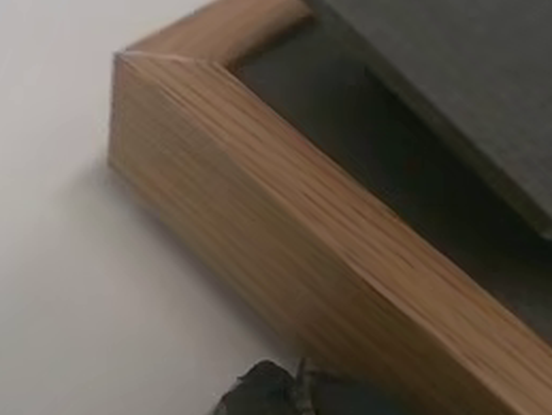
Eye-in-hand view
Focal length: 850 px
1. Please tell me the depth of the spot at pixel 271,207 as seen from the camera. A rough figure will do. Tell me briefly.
10cm from the camera.
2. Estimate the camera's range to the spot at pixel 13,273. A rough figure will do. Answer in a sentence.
I'd estimate 10cm.
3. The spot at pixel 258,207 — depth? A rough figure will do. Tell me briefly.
Maybe 10cm.
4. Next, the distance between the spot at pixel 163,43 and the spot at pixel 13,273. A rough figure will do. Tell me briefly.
About 3cm, straight-line.
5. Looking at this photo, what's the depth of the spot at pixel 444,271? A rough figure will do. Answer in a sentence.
The depth is 9cm.
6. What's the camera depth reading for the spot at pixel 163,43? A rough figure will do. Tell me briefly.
Close to 11cm.
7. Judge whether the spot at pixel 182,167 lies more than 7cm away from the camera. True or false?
true
